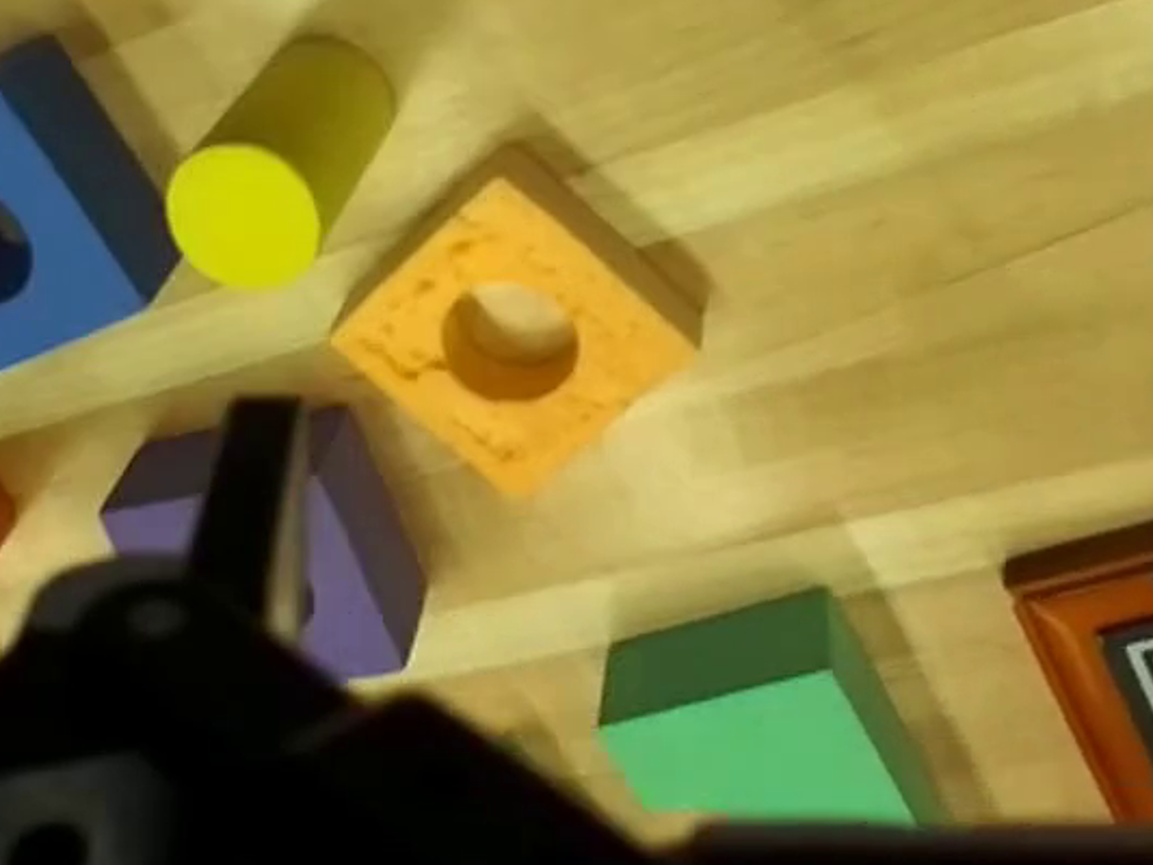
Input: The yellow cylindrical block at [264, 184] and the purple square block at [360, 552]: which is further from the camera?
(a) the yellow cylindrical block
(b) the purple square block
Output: (b)
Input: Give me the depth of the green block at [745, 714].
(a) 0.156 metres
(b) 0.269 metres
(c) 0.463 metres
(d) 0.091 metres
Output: (c)
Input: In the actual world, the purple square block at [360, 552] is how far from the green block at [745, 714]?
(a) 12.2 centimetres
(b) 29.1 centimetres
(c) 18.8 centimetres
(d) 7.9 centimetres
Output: (a)
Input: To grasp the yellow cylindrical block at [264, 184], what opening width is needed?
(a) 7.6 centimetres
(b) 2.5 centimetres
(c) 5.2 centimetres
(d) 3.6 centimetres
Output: (d)
